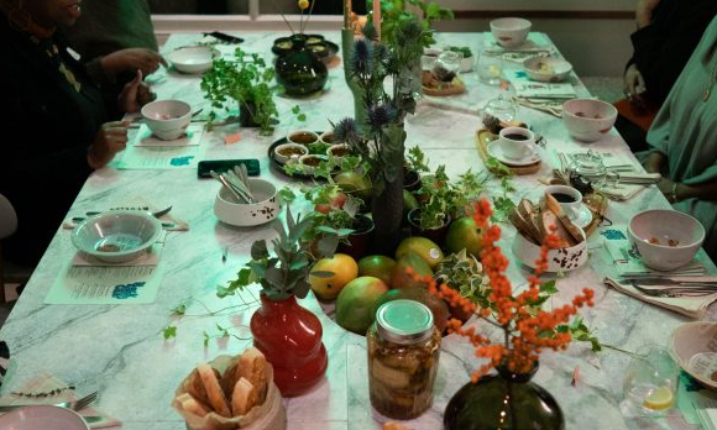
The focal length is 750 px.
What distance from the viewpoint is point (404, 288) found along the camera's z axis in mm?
1397

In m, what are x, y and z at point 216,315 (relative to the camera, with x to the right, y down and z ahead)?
(-0.29, 0.20, 1.51)

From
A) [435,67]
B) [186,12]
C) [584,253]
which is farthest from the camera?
[186,12]

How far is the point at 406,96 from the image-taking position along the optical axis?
148cm

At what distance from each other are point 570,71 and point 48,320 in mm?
1963

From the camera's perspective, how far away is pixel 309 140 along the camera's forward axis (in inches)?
86.7

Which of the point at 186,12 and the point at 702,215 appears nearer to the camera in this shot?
the point at 702,215

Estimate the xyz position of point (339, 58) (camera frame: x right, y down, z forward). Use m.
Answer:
(-0.07, -0.60, 2.88)

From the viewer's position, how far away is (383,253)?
164 centimetres

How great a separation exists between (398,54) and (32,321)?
914 millimetres

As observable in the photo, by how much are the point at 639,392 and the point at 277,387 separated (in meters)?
0.62

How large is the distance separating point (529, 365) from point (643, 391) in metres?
0.37

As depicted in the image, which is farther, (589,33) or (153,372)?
(589,33)

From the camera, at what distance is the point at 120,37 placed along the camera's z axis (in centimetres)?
287

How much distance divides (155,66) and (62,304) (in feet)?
4.38

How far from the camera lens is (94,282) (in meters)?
1.62

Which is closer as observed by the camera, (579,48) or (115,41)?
(115,41)

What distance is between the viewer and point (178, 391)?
1135 millimetres

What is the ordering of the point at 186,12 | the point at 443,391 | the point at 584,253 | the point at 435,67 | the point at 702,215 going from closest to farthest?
1. the point at 443,391
2. the point at 584,253
3. the point at 702,215
4. the point at 435,67
5. the point at 186,12

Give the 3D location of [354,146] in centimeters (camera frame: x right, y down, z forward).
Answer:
(-1, -14, 150)

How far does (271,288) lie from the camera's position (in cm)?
126

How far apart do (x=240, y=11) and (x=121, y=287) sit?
2799mm

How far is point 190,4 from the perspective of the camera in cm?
409
